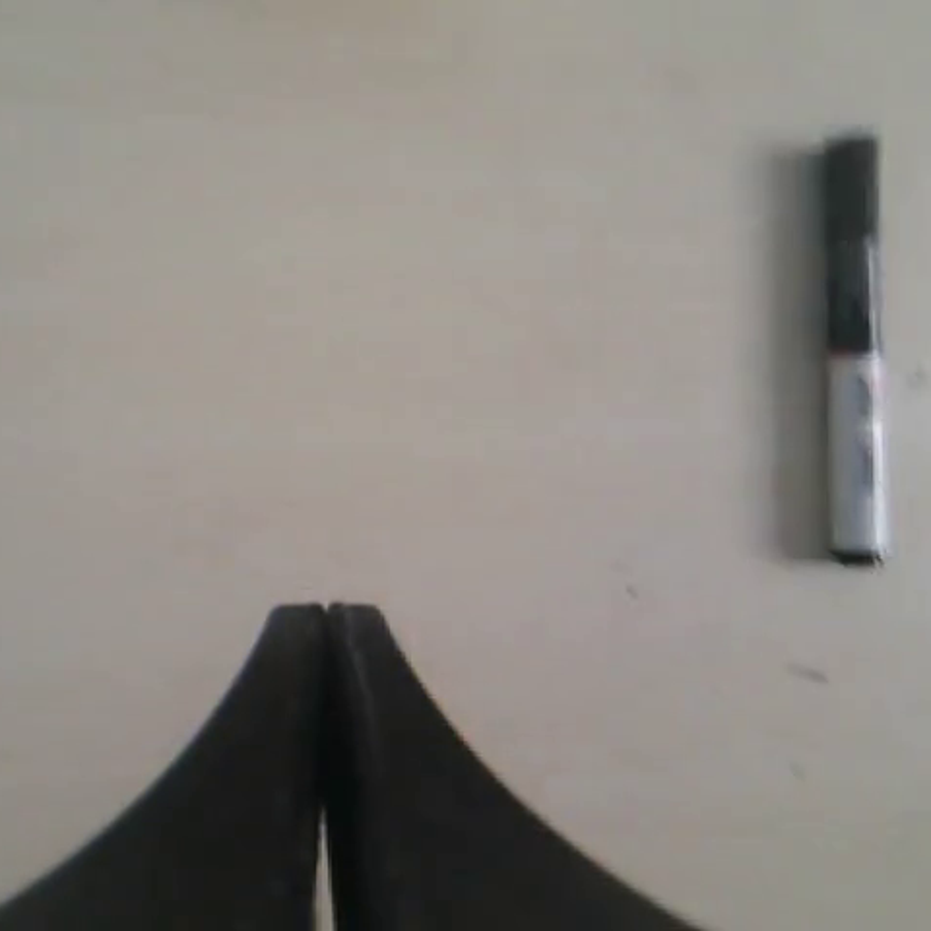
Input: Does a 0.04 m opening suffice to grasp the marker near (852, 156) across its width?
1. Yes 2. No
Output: 1. Yes
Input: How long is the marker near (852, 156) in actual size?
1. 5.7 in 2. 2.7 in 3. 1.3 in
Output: 1. 5.7 in
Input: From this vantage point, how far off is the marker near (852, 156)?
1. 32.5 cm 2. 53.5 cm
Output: 1. 32.5 cm
